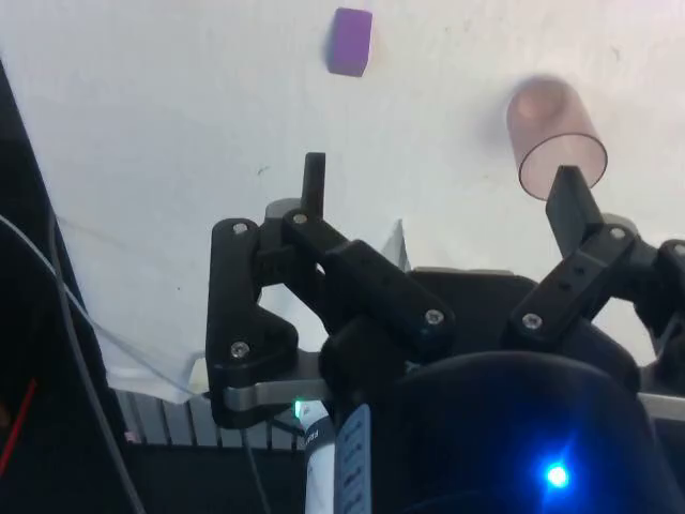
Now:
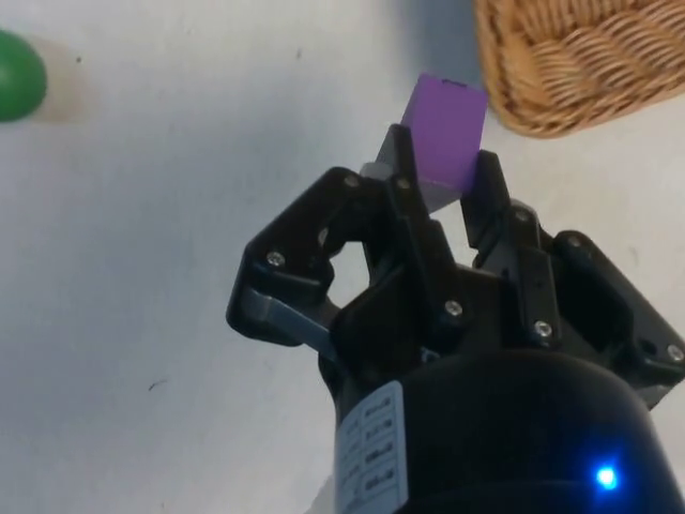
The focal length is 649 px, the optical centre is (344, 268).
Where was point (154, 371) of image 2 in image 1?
[254, 161]
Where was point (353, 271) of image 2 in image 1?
[386, 79]
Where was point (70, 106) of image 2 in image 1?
out of view
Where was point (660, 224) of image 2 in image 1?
[624, 22]
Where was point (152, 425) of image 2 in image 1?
[258, 201]
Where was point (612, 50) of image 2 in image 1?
out of view
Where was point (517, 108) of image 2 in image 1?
out of view
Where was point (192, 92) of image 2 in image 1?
out of view
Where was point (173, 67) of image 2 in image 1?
out of view
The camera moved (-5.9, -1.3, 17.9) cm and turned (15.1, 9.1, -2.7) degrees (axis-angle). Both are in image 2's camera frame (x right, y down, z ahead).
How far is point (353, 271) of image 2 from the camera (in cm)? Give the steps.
In image 1: (386, 79)
Lens distortion: small
Corrected for the turn = (386, 79) rotated by (-15.1, -9.1, 2.7) degrees = (287, 255)
Parallax in x = 287 - 353 = -66 px
Pixels from centre = 287 - 344 = -57 px
Depth = (focal length * move right - pixels from centre * move ahead) / parallax = (649 * (-5.9) - (-57) * 17.9) / (-66) = (-3829.1 - (-1020.3)) / (-66) = -2808.8 / (-66) = 42.6 cm
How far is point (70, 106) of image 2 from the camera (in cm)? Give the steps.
In image 1: out of view, so can't triangulate
Estimated depth: about 34.9 cm
